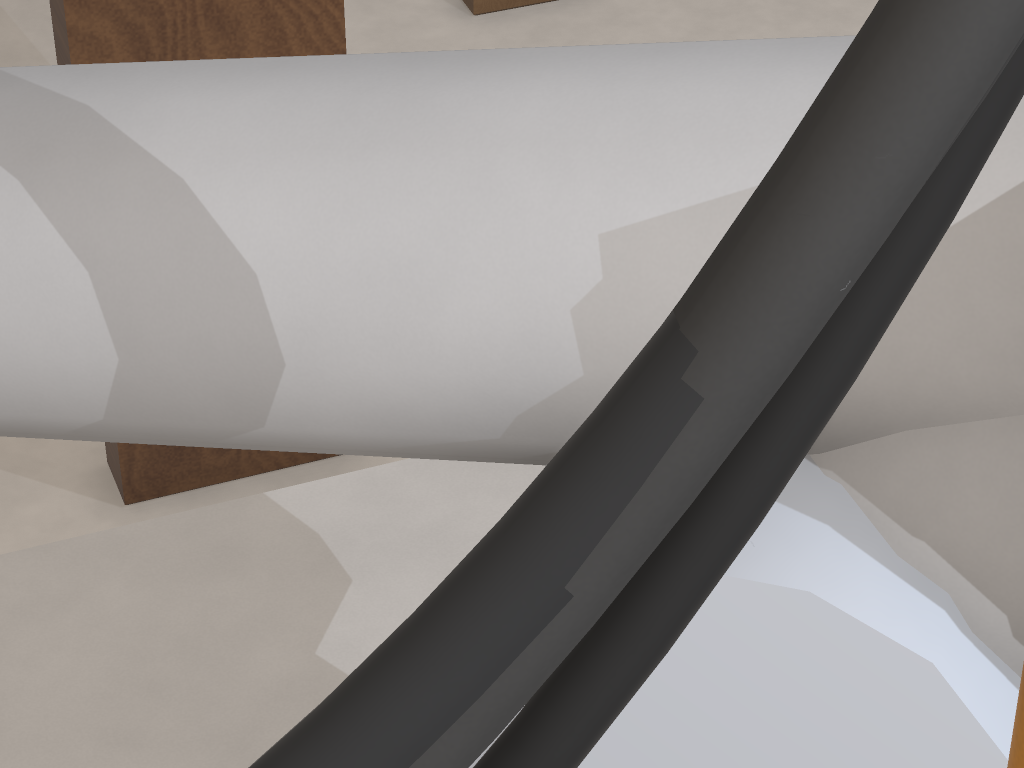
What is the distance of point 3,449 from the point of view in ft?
7.337

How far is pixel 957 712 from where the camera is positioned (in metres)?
0.410

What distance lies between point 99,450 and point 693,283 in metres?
2.017

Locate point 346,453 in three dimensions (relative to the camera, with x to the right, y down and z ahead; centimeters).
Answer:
(-3.2, 1.4, 49.5)

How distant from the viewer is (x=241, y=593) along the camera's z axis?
70.7 centimetres

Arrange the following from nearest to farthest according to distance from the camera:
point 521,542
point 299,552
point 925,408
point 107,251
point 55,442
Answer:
1. point 521,542
2. point 925,408
3. point 107,251
4. point 299,552
5. point 55,442

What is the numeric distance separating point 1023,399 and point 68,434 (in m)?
0.211

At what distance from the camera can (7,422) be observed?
1.717 feet

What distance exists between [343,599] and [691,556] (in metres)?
0.444

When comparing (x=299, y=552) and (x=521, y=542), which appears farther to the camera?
(x=299, y=552)

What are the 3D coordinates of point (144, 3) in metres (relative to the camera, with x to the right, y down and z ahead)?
(-0.275, -0.285, 1.907)

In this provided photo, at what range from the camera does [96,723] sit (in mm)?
666

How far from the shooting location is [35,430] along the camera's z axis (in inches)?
20.72

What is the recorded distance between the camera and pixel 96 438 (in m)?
0.523

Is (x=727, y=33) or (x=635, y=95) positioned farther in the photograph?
(x=727, y=33)

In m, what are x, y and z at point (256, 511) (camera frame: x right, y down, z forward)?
(-0.074, 0.037, 0.736)

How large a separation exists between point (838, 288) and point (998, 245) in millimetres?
153

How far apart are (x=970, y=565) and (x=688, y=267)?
6.7cm

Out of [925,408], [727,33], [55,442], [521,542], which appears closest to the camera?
[521,542]

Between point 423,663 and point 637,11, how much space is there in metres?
2.659

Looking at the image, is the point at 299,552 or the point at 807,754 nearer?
the point at 807,754

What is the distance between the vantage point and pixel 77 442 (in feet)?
7.363

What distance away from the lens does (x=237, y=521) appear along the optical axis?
2.404 ft
